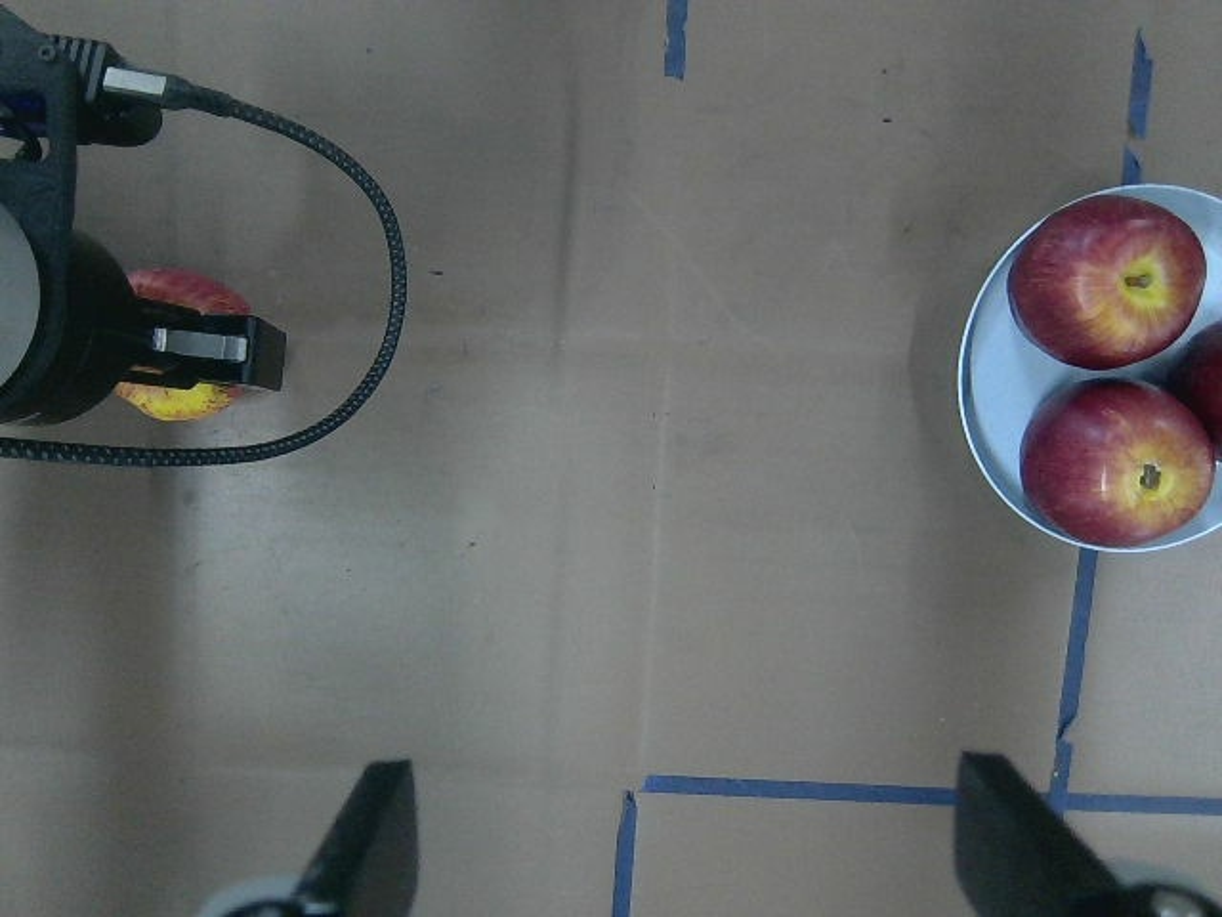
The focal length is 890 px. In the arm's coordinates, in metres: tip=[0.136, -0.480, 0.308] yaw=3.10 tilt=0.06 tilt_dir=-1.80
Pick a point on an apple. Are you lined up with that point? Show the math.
Apple: pixel (1104, 277)
Going straight down, the gripper lands at: (634, 536)
Gap right in the image ≈ 0.205 m
Gap up in the image ≈ 0.119 m
Image right, in the arm's axes = (cos(yaw), sin(yaw)) = (cos(3.10), sin(3.10)) = (-0.999, 0.042)
Image up, in the arm's axes = (-sin(yaw), cos(yaw)) = (-0.042, -0.999)
Move = gap right × image right + gap up × image up = 0.205 × (-0.999, 0.042) + 0.119 × (-0.042, -0.999) = (-0.210, -0.110) m
Goal = tip + move = (0.136, -0.480) + (-0.210, -0.110) = (-0.074, -0.590) m
Length of the move = √((-0.210)² + (-0.110)²) = 0.237 m
Lined up (within 0.02 m)? 0.237 ≥ 0.02, so no
